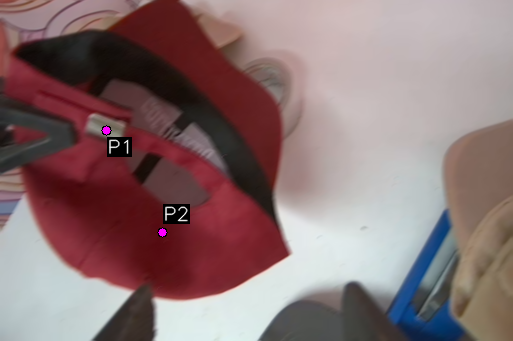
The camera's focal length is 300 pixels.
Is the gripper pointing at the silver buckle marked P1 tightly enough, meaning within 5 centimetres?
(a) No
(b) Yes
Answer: a
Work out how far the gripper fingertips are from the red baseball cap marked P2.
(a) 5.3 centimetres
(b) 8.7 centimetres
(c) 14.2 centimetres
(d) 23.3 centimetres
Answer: c
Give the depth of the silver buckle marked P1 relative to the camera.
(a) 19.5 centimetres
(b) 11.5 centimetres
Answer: a
